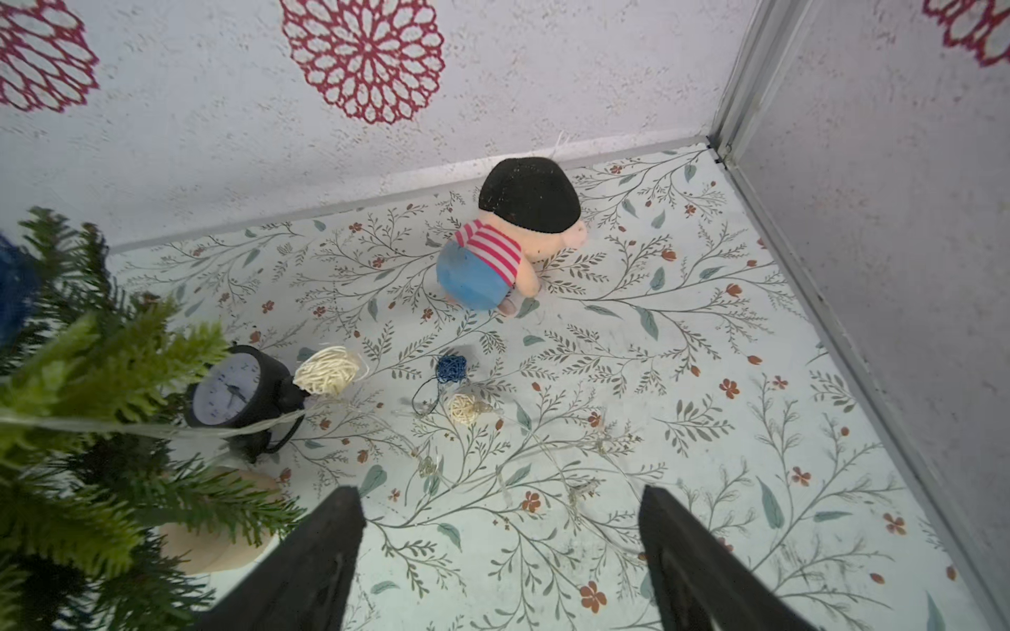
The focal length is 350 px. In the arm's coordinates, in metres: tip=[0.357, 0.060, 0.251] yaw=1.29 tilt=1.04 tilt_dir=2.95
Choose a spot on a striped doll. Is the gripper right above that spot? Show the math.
Striped doll: at (492, 257)
Going straight down, the gripper lands at: (545, 537)
Error right in the image ≈ -0.036 m
Error up in the image ≈ 0.223 m
Image right, in the arm's axes = (cos(yaw), sin(yaw)) = (cos(1.29), sin(1.29)) = (0.277, 0.961)
Image up, in the arm's axes = (-sin(yaw), cos(yaw)) = (-0.961, 0.277)
Move = error right × image right + error up × image up = -0.036 × (0.277, 0.961) + 0.223 × (-0.961, 0.277) = (-0.224, 0.027) m
Target = tip + move = (0.357, 0.060) + (-0.224, 0.027) = (0.133, 0.087) m
Length of the move = √((-0.224)² + 0.027²) = 0.226 m
Lined up (within 0.02 m)? 0.226 ≥ 0.02, so no
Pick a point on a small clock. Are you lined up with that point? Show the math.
Small clock: at (235, 393)
Going straight down, the gripper lands at: (545, 537)
Error right in the image ≈ -0.305 m
Error up in the image ≈ 0.115 m
Image right, in the arm's axes = (cos(yaw), sin(yaw)) = (cos(1.29), sin(1.29)) = (0.277, 0.961)
Image up, in the arm's axes = (-sin(yaw), cos(yaw)) = (-0.961, 0.277)
Move = error right × image right + error up × image up = -0.305 × (0.277, 0.961) + 0.115 × (-0.961, 0.277) = (-0.195, -0.261) m
Target = tip + move = (0.357, 0.060) + (-0.195, -0.261) = (0.162, -0.201) m
Length of the move = √((-0.195)² + (-0.261)²) = 0.326 m
Lined up (within 0.02 m)? 0.326 ≥ 0.02, so no
